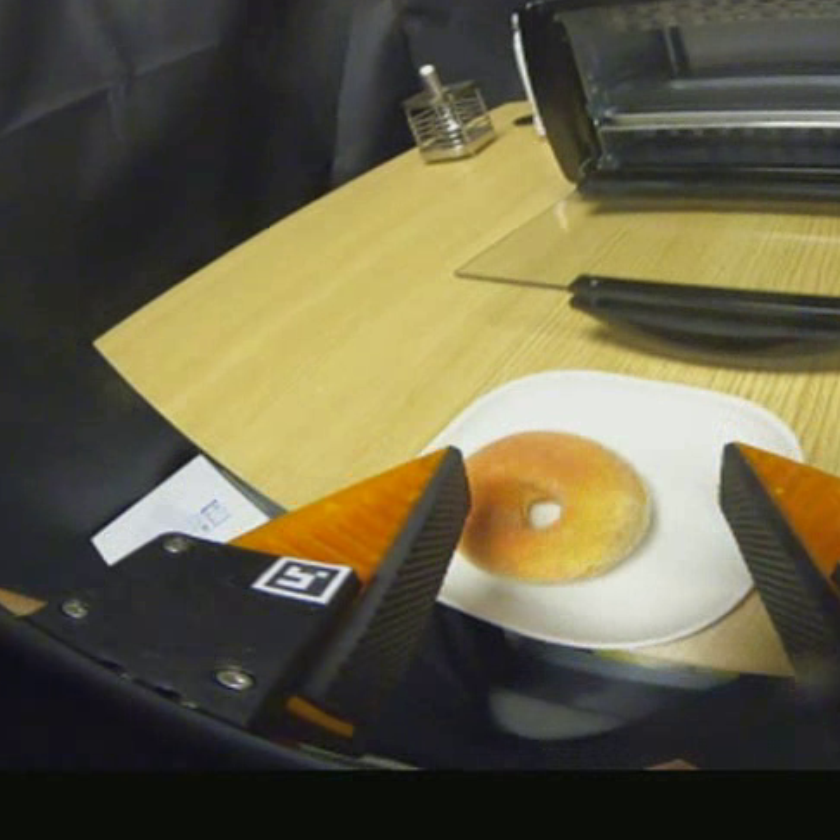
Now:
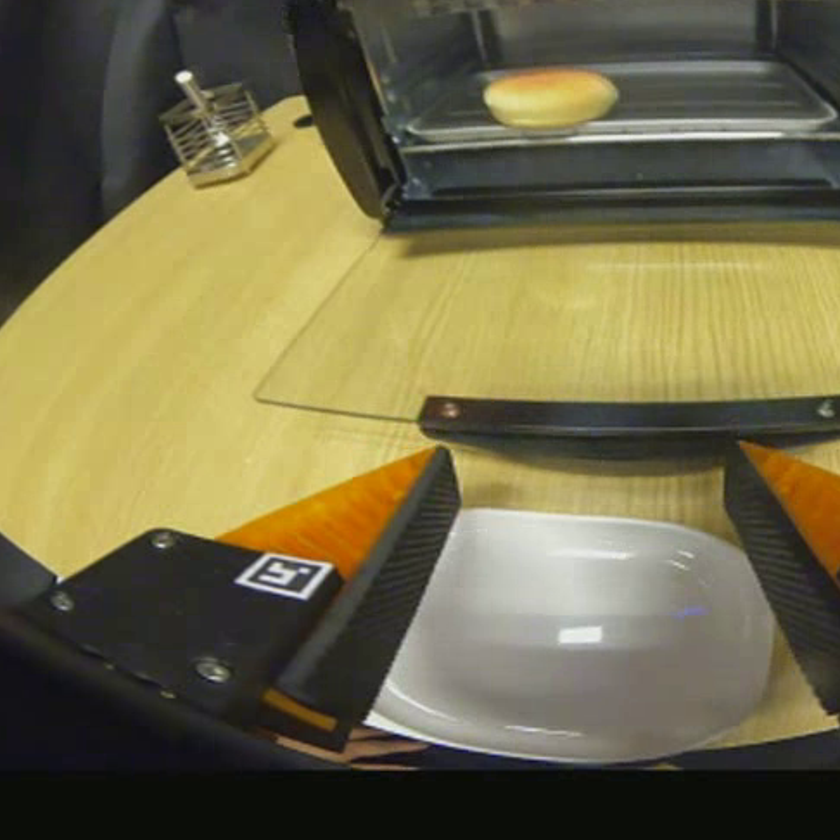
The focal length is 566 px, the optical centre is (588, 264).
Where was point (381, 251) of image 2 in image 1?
[573, 209]
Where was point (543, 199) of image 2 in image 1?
[706, 173]
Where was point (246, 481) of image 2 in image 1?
[415, 354]
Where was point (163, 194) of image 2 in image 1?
[396, 166]
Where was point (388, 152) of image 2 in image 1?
[588, 131]
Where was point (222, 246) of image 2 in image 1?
[443, 203]
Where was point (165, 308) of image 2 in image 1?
[386, 242]
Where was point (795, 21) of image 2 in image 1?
out of view
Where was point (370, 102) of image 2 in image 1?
[577, 93]
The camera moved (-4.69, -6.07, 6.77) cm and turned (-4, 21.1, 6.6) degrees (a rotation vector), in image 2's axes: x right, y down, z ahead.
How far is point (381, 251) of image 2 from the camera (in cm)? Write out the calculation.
Same point in image 1: (573, 209)
Lens distortion: too large to triangulate
Depth by eye ≈ 35.0 cm
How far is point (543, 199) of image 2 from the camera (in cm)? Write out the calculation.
Same point in image 1: (706, 173)
Lens distortion: too large to triangulate
Depth by eye ≈ 32.7 cm
